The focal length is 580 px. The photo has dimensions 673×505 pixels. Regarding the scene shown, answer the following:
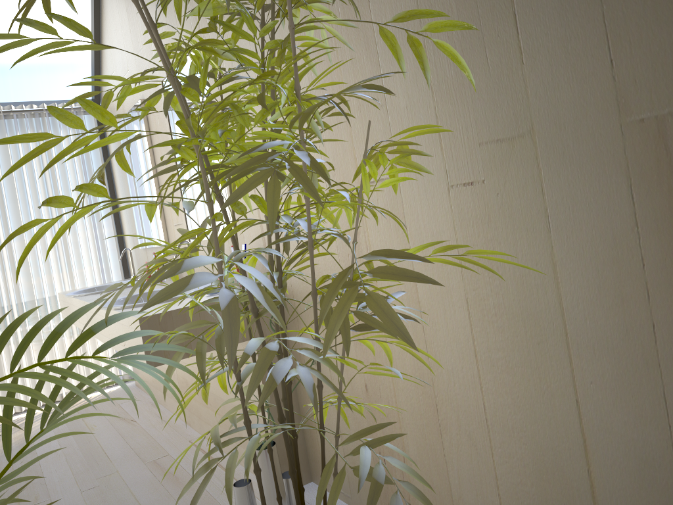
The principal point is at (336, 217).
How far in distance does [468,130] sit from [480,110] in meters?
0.06

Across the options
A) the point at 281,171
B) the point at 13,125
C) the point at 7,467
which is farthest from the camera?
the point at 13,125

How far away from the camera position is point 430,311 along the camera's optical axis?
1.50 metres

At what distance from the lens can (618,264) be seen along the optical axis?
3.40 feet

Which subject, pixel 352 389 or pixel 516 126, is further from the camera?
pixel 352 389

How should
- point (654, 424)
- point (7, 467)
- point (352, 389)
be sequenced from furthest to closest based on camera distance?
1. point (352, 389)
2. point (654, 424)
3. point (7, 467)

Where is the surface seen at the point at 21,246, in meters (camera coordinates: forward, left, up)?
(3.99, 2.16, -0.20)

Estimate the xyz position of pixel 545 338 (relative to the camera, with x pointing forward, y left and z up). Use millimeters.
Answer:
(1198, -431, -248)

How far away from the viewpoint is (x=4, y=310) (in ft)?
12.8

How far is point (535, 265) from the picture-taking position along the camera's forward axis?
1.19m

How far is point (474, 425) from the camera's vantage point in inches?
55.9

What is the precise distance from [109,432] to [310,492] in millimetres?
1613

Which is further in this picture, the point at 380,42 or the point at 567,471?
the point at 380,42

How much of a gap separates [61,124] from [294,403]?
9.93 ft

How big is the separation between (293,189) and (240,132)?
0.79 feet

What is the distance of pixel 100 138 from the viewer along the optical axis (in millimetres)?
4404

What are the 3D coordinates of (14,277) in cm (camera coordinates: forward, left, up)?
(397, 220, -41)

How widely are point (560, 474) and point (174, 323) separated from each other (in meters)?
1.32

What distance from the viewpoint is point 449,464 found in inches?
60.1

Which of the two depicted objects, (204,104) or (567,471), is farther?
(567,471)

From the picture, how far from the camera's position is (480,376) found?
138cm

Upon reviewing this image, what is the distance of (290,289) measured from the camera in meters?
2.16

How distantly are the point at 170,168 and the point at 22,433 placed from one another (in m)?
3.25
